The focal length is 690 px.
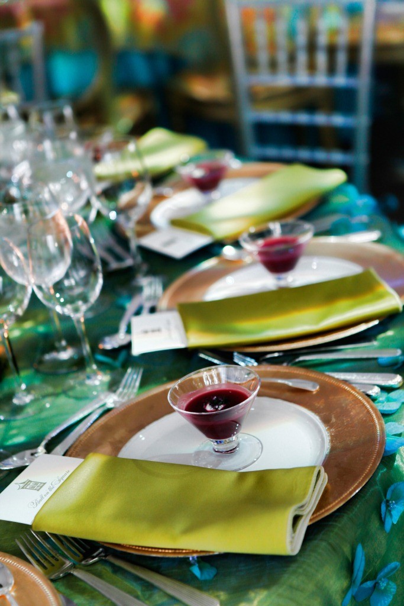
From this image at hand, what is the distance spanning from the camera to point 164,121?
13.7 feet

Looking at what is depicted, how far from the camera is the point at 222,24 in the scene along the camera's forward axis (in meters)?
3.72

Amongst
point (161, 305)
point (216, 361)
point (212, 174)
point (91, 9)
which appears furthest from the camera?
point (91, 9)

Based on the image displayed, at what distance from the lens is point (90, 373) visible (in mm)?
1031

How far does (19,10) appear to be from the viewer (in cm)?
407

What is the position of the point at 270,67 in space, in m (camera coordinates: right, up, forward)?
(0.39, 1.37, 4.02)

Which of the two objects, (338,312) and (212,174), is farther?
(212,174)

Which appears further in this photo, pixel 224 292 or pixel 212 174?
pixel 212 174

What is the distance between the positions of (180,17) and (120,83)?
57 cm

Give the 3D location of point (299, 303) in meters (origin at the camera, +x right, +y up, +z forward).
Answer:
(0.15, 0.00, 1.06)

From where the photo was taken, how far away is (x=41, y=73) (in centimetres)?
307

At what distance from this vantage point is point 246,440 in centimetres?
80

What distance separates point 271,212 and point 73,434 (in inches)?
28.9

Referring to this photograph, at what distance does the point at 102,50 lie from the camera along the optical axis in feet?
12.4

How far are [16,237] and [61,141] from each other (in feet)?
2.27

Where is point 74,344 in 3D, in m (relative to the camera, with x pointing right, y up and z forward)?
(-0.21, -0.07, 1.17)

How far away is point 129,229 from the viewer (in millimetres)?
1331

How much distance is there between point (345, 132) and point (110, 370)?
3.40 meters

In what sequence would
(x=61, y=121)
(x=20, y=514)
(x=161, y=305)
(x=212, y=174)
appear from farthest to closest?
(x=61, y=121), (x=212, y=174), (x=161, y=305), (x=20, y=514)

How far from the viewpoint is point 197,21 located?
3.77 m

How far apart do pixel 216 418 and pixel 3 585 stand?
0.26 meters

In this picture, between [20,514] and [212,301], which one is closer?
[20,514]

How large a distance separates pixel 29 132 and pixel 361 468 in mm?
1558
